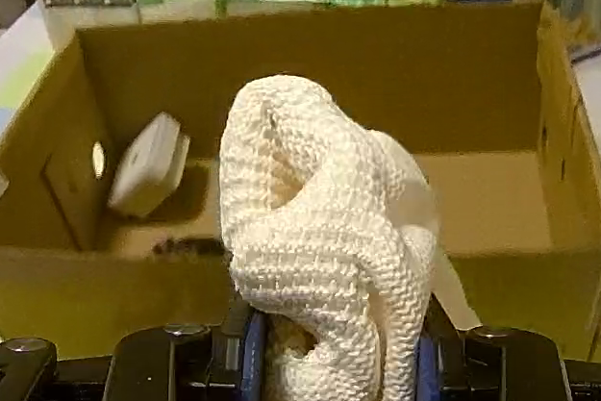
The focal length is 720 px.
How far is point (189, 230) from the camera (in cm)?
50.8
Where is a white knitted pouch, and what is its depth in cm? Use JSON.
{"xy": [328, 232], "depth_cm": 11.7}
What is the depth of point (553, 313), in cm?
32.0
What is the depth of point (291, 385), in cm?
11.4
